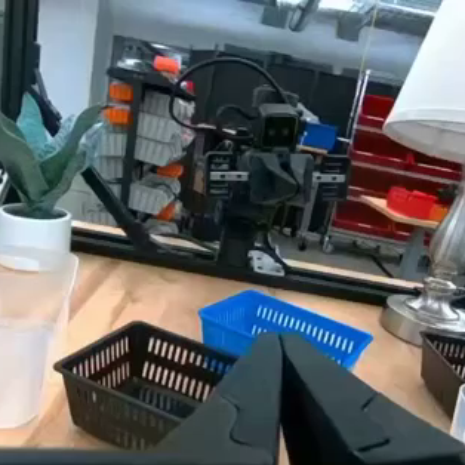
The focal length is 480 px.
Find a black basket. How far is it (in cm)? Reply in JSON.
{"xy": [144, 375], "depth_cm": 43.1}
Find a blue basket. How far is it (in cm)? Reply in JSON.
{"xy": [252, 313], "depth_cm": 55.2}
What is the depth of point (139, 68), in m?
2.50
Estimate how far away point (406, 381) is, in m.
0.54
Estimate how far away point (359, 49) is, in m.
4.66
